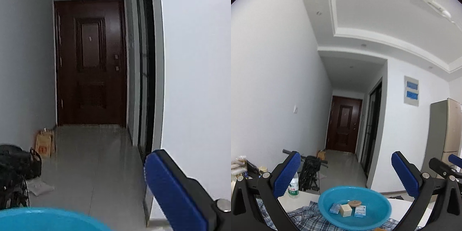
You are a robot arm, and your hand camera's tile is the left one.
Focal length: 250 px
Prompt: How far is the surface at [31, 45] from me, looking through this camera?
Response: 2.79 metres

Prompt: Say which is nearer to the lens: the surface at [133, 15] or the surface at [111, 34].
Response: The surface at [133, 15]

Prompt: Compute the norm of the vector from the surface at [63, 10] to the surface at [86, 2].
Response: 0.44 metres

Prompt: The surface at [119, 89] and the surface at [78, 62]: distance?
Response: 0.84 metres

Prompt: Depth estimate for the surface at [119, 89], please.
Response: 4.27 metres

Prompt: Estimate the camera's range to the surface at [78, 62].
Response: 4.16 metres

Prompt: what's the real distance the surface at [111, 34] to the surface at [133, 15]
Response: 0.92 metres

